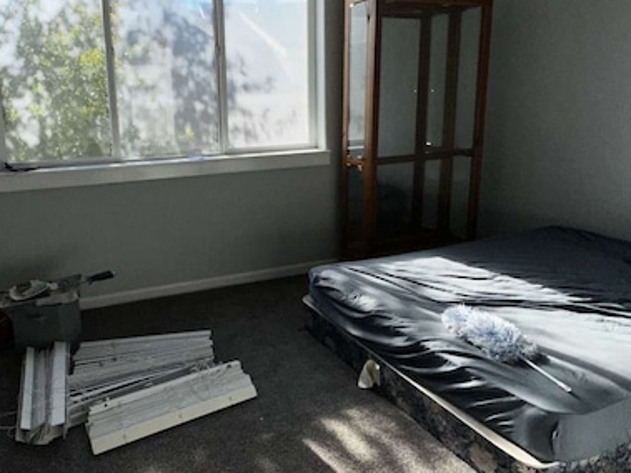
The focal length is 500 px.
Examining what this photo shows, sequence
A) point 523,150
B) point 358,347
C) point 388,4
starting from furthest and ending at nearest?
point 523,150, point 388,4, point 358,347

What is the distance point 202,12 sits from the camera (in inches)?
115

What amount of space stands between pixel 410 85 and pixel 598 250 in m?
1.43

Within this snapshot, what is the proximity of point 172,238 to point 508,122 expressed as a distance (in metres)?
2.50

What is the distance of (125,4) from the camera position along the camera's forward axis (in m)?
2.68

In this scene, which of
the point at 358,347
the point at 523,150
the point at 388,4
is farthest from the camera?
the point at 523,150

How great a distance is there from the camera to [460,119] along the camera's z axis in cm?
358

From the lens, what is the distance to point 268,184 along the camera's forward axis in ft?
10.9

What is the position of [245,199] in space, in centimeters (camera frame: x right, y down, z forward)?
(-47, -25, 325)

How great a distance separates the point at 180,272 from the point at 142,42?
4.75ft

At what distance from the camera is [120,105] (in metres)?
2.79

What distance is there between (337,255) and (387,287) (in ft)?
4.37

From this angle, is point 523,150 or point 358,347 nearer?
point 358,347

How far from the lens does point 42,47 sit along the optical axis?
2.51 m

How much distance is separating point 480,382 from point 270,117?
7.17 feet

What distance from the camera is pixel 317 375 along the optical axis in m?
2.34

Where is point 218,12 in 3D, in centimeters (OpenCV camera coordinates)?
(-60, -139, 295)

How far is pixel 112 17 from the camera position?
2.65 meters

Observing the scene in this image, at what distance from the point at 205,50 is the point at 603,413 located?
2.61m

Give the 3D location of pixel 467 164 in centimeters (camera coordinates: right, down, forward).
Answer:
(101, -51, 366)

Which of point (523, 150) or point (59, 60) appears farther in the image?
point (523, 150)

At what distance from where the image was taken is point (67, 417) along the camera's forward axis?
1.86 metres
